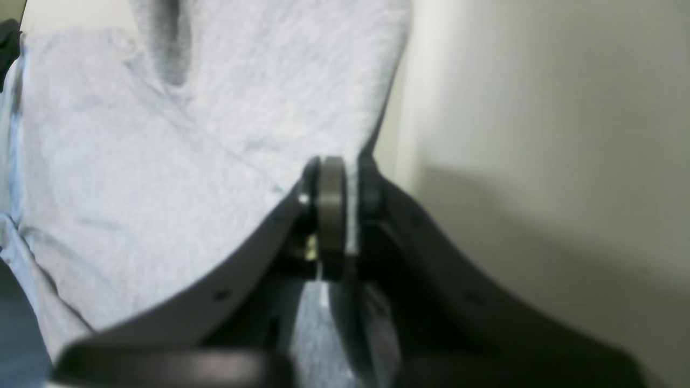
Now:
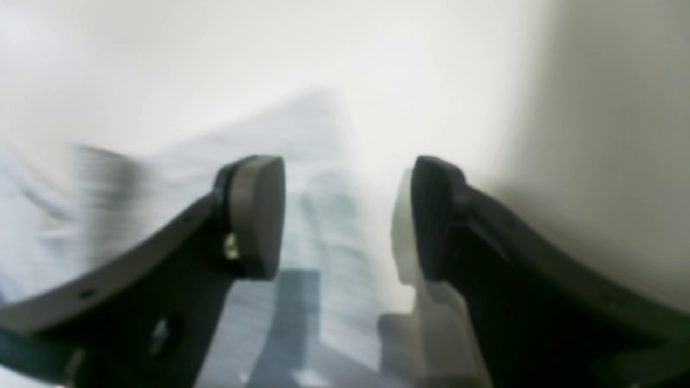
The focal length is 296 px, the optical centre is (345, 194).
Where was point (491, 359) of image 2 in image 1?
on the gripper
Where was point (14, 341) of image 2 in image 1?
on the gripper
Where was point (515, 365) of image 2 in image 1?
on the gripper
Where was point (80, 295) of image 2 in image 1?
on the gripper
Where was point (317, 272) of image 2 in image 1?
hidden
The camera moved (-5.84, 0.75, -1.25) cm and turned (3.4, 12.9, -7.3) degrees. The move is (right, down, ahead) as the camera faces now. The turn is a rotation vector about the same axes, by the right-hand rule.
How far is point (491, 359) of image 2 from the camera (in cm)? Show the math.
Same point in image 1: it moves with the camera, so can't triangulate
Depth ≈ 7.1 cm
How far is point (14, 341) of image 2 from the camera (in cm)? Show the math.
Same point in image 1: it moves with the camera, so can't triangulate
Depth ≈ 4.0 cm
